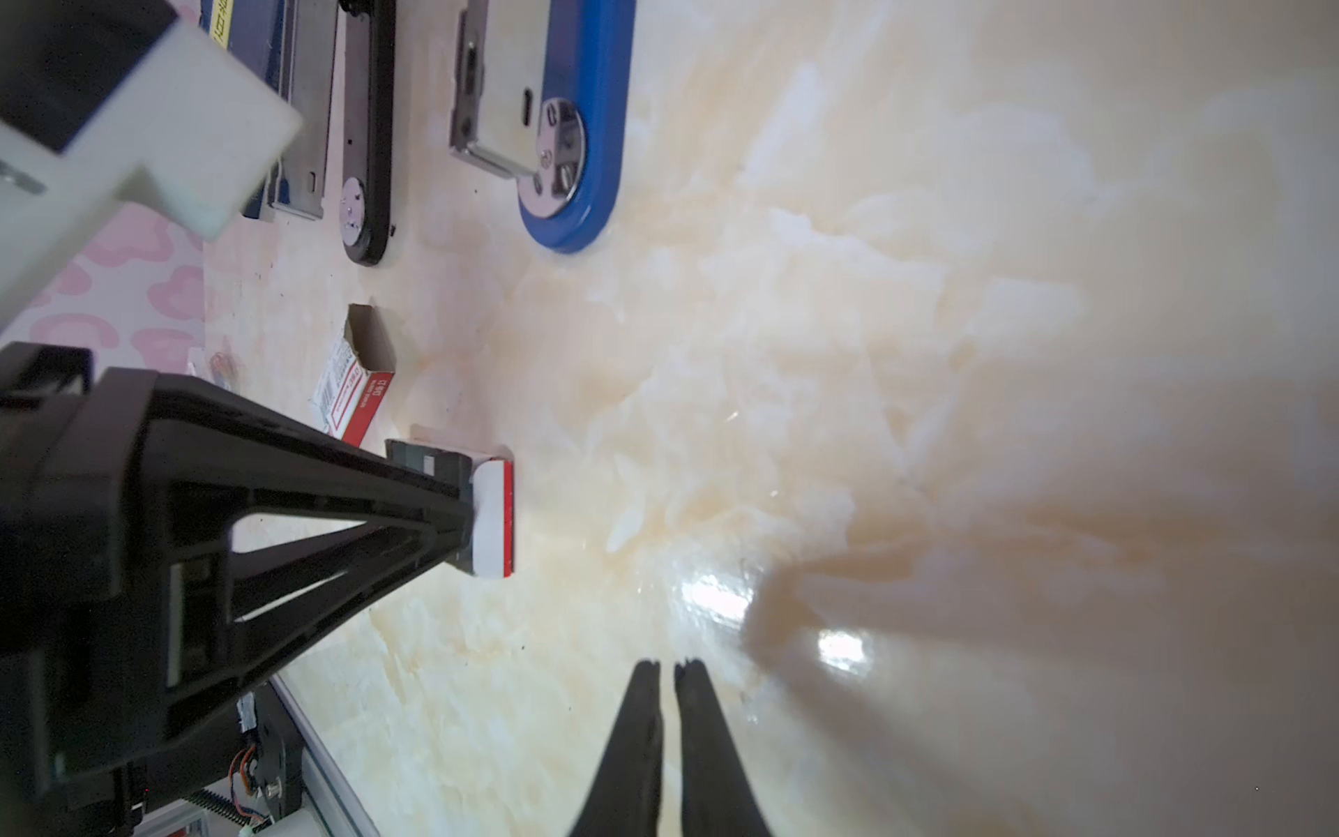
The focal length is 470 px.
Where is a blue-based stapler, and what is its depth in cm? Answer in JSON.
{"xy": [541, 54], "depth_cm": 11.4}
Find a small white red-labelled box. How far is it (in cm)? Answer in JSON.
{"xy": [360, 367], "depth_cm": 21.2}
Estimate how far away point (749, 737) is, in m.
0.11
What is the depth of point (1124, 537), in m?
0.07
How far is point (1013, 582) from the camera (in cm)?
7.6
